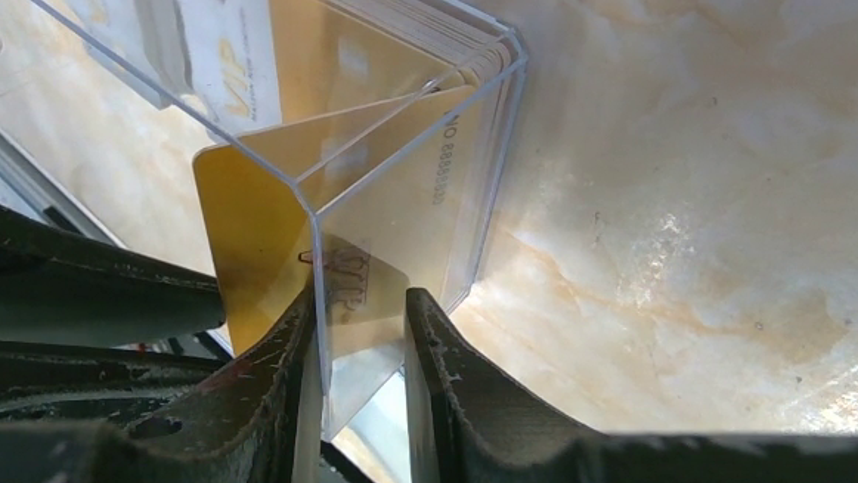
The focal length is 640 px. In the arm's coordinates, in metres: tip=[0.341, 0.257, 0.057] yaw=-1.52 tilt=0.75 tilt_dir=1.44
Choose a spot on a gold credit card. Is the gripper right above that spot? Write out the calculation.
Gold credit card: pixel (390, 222)
Spot straight below the gripper: (367, 299)
Offset right in the image ≈ 0.002 m
Offset up in the image ≈ 0.024 m
Image right, in the arm's axes = (cos(yaw), sin(yaw)) = (cos(-1.52), sin(-1.52)) = (0.051, -0.999)
Image up, in the arm's axes = (-sin(yaw), cos(yaw)) = (0.999, 0.051)
Move = offset right · image right + offset up · image up = 0.002 · (0.051, -0.999) + 0.024 · (0.999, 0.051) = (0.024, -0.001) m
New position = tip + move = (0.341, 0.257) + (0.024, -0.001) = (0.365, 0.256) m
Distance to move = √(0.024² + (-0.001)²) = 0.024 m
Lined up (within 0.02 m)? 0.024 ≥ 0.02, so no
